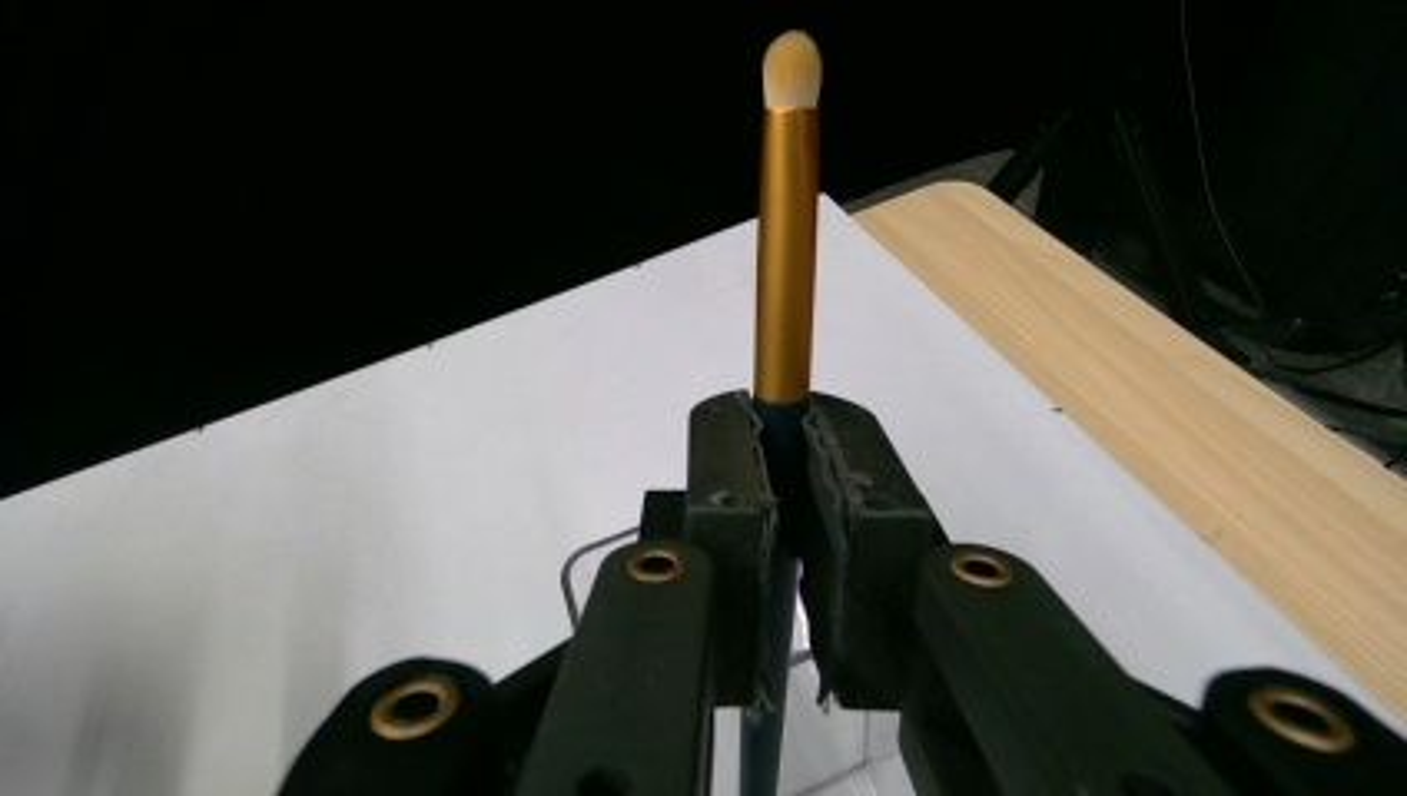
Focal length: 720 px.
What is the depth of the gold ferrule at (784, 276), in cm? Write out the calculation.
Physical size ≈ 3.6 cm
Edge pixels: (780, 403), (791, 111)
Size in the image = √((791 − 780)² + (403 − 111)²) = 292 px
Depth = focal length × physical size / size in the image = 720 × 3.6 / 292 = 8.9 cm
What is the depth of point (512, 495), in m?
0.322
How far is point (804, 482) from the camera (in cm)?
9.4
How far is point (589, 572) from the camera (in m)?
0.290
